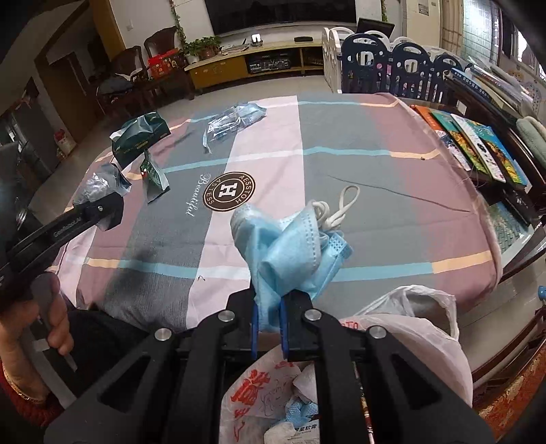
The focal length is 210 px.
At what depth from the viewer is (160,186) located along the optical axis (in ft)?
1.099

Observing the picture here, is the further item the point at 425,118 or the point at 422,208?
the point at 425,118

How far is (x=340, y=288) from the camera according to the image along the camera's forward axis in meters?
0.203

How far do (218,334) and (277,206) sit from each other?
8.65 inches

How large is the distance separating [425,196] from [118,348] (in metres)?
0.474

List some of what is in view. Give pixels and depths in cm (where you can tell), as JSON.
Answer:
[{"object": "clear wrapper", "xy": [232, 122]}, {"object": "open white trash bag", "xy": [410, 328], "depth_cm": 15.0}, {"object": "crumpled blue face mask", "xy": [290, 249], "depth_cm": 9.7}, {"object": "tissue pack", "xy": [139, 137], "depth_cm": 40.9}, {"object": "green packet", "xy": [153, 177], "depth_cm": 34.3}]

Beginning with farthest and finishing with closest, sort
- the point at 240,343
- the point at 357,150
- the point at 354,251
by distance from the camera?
the point at 357,150
the point at 354,251
the point at 240,343

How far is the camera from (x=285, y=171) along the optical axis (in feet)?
1.027

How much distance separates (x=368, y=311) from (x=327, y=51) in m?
1.961

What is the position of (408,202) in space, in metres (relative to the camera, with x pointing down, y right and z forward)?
(-0.028, 0.192, 0.246)

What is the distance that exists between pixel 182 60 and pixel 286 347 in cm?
263.0

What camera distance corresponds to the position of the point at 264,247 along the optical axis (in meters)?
0.105

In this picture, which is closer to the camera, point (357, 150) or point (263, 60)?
point (357, 150)

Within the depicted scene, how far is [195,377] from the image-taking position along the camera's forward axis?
0.046 meters

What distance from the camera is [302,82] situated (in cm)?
173.7

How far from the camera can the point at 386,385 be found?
4.0 centimetres

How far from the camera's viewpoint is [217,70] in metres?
1.748

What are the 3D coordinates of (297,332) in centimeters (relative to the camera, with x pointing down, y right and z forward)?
(4.2, 1.0, 7.2)
